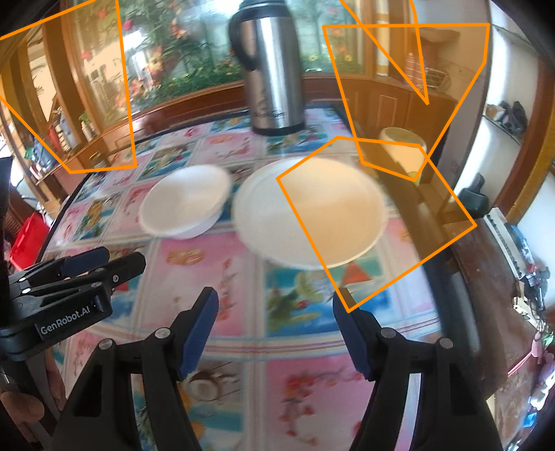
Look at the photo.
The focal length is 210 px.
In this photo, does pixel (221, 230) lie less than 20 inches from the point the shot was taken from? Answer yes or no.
Yes

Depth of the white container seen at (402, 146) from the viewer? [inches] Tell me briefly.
That's 32.6 inches.

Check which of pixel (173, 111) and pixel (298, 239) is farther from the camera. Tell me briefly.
Pixel (173, 111), it's more distant.

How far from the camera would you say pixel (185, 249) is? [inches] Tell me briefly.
The camera is 9.9 inches from pixel (185, 249).

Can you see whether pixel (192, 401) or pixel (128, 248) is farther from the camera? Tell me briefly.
Farther: pixel (128, 248)

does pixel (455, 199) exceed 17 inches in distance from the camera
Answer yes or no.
Yes

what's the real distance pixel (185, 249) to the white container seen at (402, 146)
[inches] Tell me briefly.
Roughly 40.3 inches in a straight line.

